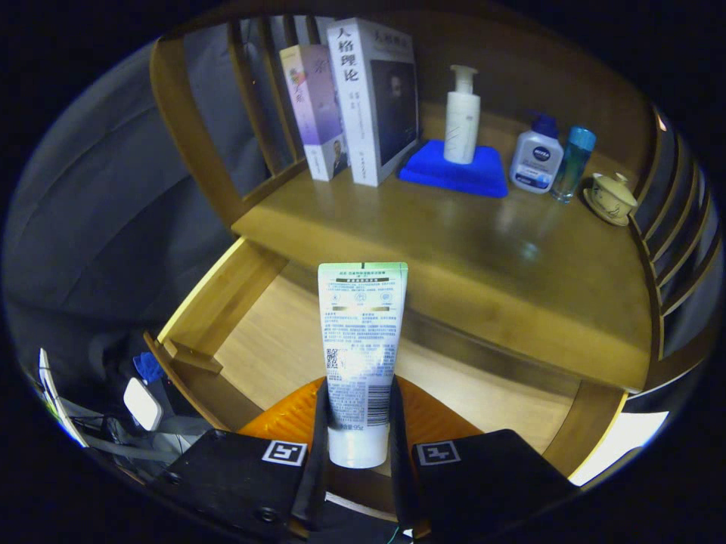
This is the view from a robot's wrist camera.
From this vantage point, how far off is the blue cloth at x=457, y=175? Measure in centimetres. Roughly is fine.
It's about 27 cm away.
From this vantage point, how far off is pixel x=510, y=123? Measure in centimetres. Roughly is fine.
It's about 27 cm away.
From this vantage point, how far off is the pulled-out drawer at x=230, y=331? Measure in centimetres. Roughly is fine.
It's about 32 cm away.
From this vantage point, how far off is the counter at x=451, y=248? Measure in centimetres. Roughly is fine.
It's about 22 cm away.
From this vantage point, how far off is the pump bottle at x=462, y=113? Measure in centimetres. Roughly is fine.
It's about 23 cm away.
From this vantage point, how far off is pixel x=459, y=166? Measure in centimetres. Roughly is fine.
It's about 29 cm away.
